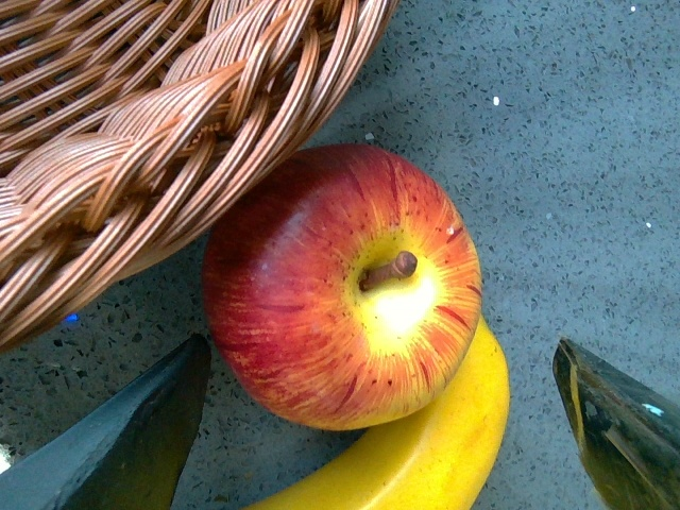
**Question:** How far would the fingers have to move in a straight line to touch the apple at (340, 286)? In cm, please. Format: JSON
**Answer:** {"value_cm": 2.2}

